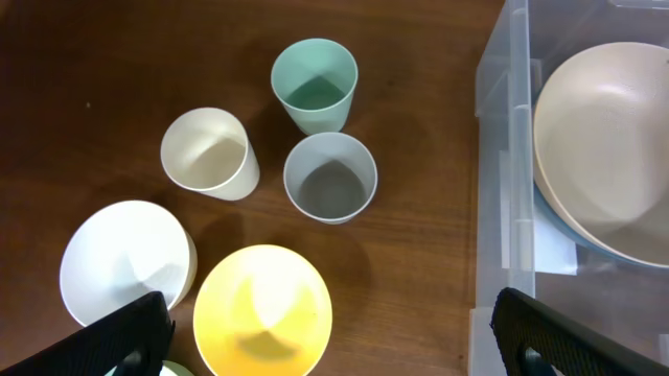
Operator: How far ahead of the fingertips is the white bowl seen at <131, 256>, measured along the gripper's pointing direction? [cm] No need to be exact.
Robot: 22
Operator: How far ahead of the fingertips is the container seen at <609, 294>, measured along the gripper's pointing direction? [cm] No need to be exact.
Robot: 18
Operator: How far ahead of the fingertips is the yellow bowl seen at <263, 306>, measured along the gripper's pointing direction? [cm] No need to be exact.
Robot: 18
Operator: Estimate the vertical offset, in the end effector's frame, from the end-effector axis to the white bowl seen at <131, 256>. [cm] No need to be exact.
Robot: down by 15
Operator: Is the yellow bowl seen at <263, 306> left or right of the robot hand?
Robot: left
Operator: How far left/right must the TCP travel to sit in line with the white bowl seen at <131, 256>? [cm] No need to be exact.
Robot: left by 21
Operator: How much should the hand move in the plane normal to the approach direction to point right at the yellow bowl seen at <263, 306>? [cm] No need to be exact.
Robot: left by 7 / down by 18
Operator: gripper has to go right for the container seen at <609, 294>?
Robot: yes
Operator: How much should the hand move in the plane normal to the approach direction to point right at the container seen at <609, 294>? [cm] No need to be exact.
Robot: right by 27 / down by 16
